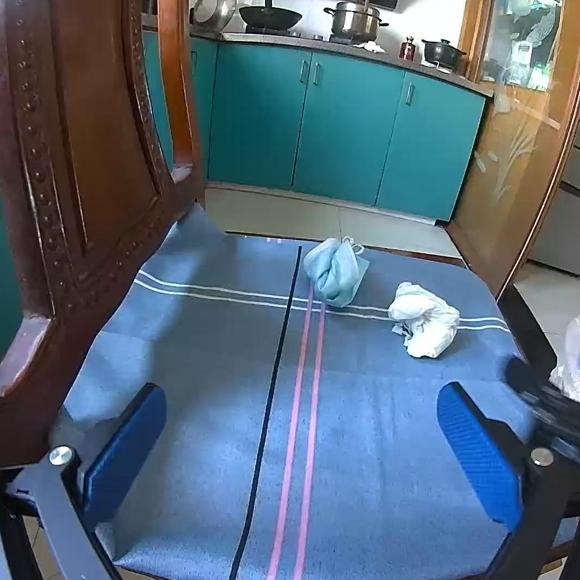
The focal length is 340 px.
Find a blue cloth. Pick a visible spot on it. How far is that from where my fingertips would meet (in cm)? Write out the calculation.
Where the fingertips would meet: pixel (299, 380), depth ~ 13.1 cm
Blue cloth: pixel (336, 269), depth ~ 31.9 cm
Forward = object depth - fingertip depth = 31.9 - 13.1 = 18.8 cm
Right of the fingertips ~ 3.5 cm
Down from the fingertips ~ -5.7 cm
Straight-line distance = sqrt(forward**2 + right**2 + down**2) = sqrt(18.8**2 + 3.5**2 + (-5.7)**2) = 20.0 cm
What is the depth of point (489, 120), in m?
1.26
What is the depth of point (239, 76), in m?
1.26
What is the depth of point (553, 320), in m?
1.19
